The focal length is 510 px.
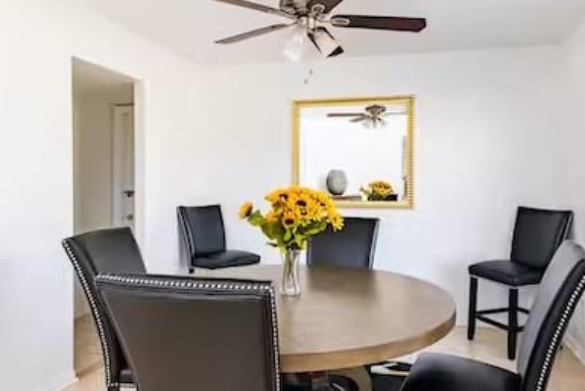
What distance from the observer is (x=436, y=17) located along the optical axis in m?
3.36

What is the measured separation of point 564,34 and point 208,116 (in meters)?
3.07

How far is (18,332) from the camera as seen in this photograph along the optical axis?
279 centimetres

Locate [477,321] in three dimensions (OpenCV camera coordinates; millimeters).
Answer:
(1557, 1057, 4244)

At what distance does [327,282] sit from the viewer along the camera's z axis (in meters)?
2.49

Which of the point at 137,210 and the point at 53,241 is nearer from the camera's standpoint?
the point at 53,241

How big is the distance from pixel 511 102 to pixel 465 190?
815 millimetres

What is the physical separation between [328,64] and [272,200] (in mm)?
2784

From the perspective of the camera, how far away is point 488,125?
423cm

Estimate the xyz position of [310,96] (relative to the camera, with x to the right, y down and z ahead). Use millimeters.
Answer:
(169, -892, 4627)

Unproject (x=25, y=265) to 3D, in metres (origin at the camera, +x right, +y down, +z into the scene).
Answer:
(-1.45, 0.38, 2.85)

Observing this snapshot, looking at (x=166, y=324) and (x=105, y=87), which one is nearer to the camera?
(x=166, y=324)

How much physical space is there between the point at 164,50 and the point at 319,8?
87.3 inches

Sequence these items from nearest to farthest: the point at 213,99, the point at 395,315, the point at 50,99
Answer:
the point at 395,315
the point at 50,99
the point at 213,99

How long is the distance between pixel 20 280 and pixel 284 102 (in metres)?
2.69

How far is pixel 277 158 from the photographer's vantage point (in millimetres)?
4727

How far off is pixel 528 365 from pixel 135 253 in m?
1.84

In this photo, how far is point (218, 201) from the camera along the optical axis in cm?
487

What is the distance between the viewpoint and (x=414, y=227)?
14.4 feet

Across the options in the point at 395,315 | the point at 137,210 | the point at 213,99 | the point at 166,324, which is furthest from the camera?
the point at 213,99

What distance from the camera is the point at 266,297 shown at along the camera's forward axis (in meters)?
1.23

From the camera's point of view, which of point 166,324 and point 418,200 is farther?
point 418,200

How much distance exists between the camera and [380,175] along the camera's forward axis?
446 cm
